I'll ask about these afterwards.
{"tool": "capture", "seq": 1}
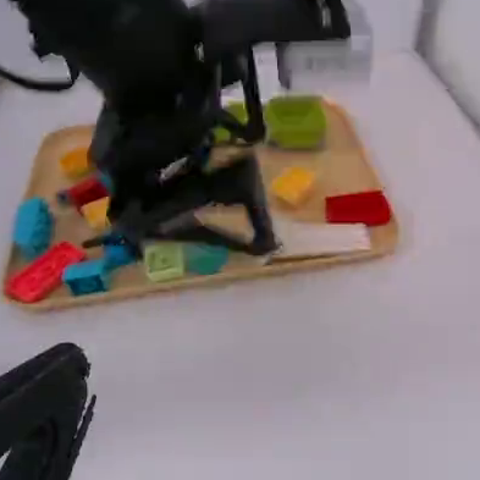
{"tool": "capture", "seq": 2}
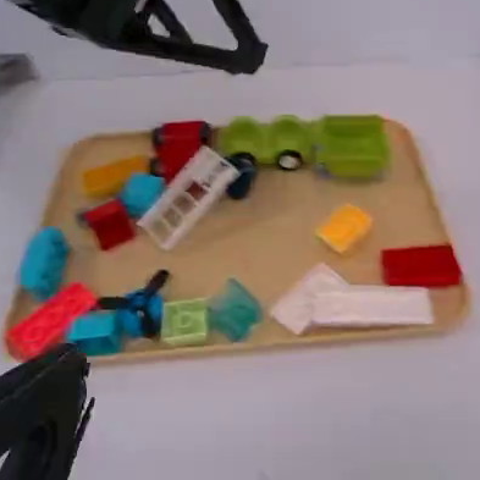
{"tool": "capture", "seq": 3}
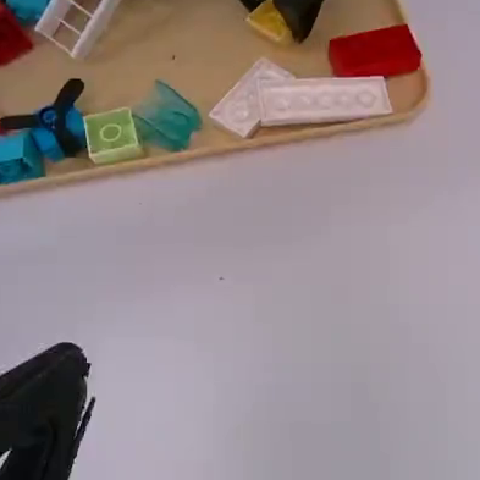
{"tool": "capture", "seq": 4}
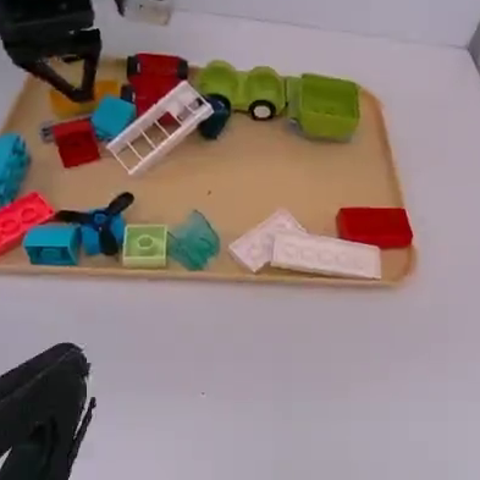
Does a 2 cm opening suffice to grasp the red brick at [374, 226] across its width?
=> No
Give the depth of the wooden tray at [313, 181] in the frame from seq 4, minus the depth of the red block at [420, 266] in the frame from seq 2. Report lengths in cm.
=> 7.4 cm
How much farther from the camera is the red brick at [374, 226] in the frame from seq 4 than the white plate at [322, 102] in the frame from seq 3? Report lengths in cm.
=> 9.1 cm
